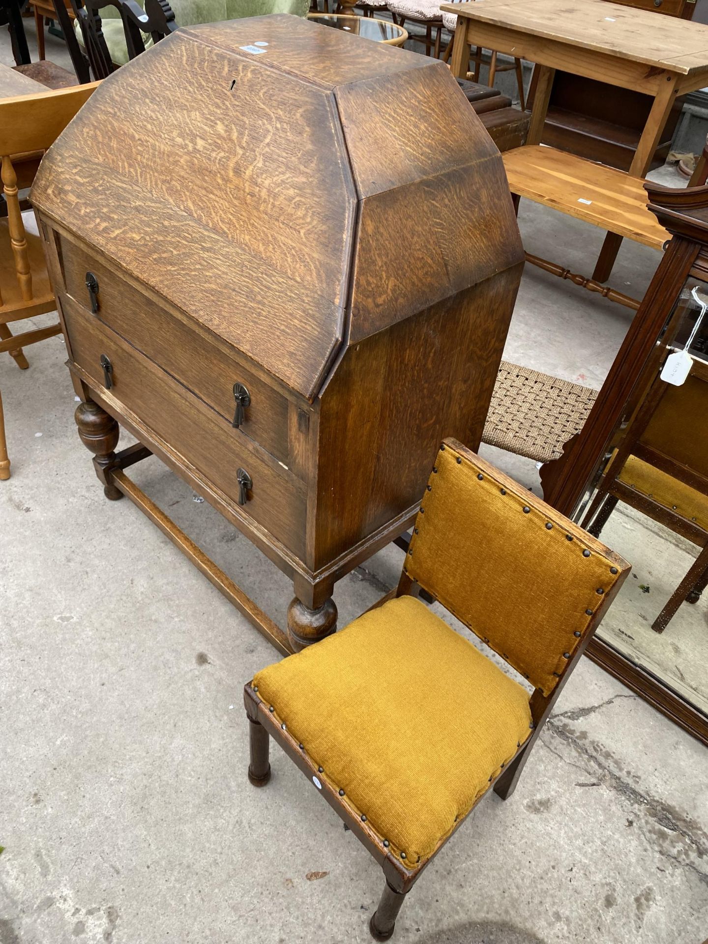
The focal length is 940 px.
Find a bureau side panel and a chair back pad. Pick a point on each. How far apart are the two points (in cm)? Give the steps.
Bureau side panel: pixel (406, 411), depth ≈ 139.8 cm
Chair back pad: pixel (508, 565), depth ≈ 131.8 cm
Gap in the image plane ≈ 26.0 cm
Depth gap = 139.8 - 131.8 = 8.0 cm
Straight-line distance = sqrt(gap in the image plane^2 + depth gap^2) = sqrt(26.0^2 + 8.0^2) = 27.2 cm
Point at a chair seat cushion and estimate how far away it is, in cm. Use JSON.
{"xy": [400, 721], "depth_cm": 131.4}
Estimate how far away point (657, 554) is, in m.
1.747
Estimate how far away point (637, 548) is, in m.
1.765
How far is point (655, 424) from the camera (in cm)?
160.2
